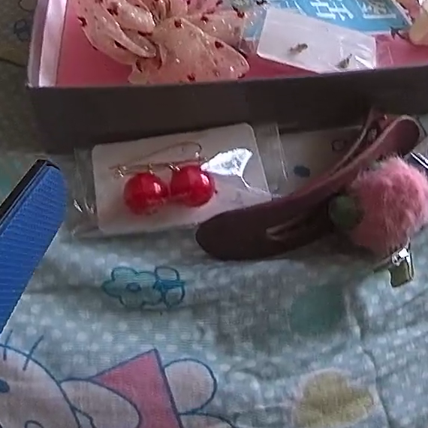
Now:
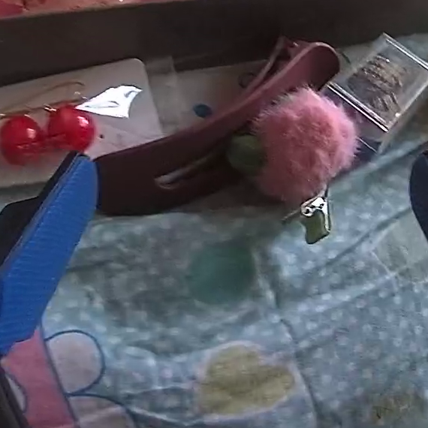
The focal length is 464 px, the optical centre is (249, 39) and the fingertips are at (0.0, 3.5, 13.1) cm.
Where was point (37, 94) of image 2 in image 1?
[155, 152]
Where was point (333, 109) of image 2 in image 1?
[418, 176]
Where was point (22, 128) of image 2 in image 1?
[149, 183]
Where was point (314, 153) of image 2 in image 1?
[403, 213]
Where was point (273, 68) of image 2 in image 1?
[366, 138]
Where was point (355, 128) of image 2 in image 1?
out of view
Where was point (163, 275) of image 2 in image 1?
[269, 312]
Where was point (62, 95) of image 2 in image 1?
[182, 154]
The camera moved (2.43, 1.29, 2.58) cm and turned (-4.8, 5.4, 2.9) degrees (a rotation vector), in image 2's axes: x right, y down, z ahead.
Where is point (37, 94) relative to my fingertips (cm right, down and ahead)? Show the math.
Same point in image 1: (155, 152)
Lens distortion: too large to triangulate
Depth ≈ 15.6 cm
Right of the camera ≈ -7.8 cm
Down from the camera ≈ 2.0 cm
Offset = (right, down, depth) - fingertips = (-7.8, 2.0, 15.6) - (0.0, 3.5, 13.1) = (-7.8, -1.5, 2.5) cm
Between the fingers? no
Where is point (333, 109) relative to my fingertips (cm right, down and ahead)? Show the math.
Same point in image 1: (418, 176)
Lens distortion: too large to triangulate
Depth ≈ 15.3 cm
Right of the camera = (x - centre x) × depth / focal length = (333 - 249) × 15.3 / 464 = 2.8 cm
Down from the camera = (y - centre y) × depth / focal length = (109 - 39) × 15.3 / 464 = 2.3 cm
Offset = (right, down, depth) - fingertips = (2.8, 2.3, 15.3) - (0.0, 3.5, 13.1) = (2.8, -1.2, 2.2) cm
Between the fingers? no
